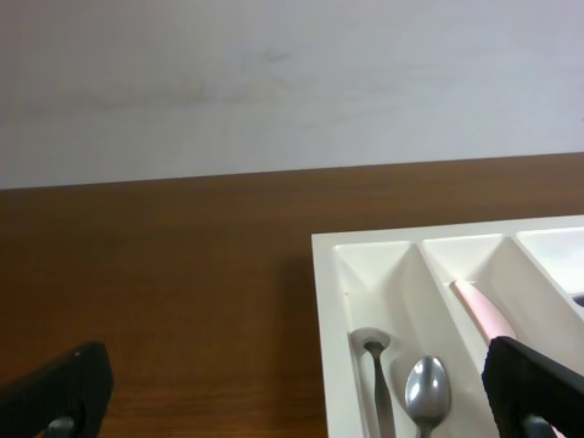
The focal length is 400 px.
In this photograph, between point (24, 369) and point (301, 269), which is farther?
point (301, 269)

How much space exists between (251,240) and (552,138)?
0.484 metres

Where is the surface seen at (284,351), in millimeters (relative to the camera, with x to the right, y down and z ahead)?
(-6, 105, 314)

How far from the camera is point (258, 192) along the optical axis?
1.840 ft

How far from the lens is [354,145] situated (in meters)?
0.598

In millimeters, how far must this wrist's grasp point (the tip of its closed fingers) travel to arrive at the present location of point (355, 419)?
137

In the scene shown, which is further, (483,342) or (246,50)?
(246,50)

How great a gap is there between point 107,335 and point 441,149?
507 millimetres

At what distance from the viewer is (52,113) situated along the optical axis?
0.580 m

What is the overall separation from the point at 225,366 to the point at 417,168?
0.416m

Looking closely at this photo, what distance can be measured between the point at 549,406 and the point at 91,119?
2.107ft

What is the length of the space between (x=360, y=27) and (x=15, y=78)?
19.08 inches

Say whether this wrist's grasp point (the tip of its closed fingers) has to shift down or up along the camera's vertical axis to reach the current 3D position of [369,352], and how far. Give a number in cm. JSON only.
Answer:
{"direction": "down", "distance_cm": 6.8}

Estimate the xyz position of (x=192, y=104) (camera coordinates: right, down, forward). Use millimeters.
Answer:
(-142, -166, 572)

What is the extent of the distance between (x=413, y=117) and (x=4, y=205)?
0.620 m

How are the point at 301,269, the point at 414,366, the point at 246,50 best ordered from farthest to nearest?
the point at 246,50 > the point at 301,269 > the point at 414,366

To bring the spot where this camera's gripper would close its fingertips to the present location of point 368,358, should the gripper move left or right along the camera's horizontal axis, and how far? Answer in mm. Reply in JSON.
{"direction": "right", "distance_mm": 56}

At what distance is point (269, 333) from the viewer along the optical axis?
33.0cm

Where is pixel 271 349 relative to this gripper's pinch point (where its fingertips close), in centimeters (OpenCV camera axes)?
(-1.7, 7.1, 22.1)

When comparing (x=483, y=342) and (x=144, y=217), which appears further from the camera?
(x=144, y=217)

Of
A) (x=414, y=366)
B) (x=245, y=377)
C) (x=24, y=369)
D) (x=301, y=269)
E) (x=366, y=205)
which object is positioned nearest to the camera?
(x=414, y=366)

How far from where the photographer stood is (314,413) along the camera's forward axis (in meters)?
0.265

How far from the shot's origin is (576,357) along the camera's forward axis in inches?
9.86

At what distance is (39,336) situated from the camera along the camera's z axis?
35.0 centimetres

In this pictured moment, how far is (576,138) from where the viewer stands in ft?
1.917

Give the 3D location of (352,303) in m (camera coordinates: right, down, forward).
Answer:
(0.054, 0.075, 0.350)

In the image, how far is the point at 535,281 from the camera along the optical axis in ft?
0.984
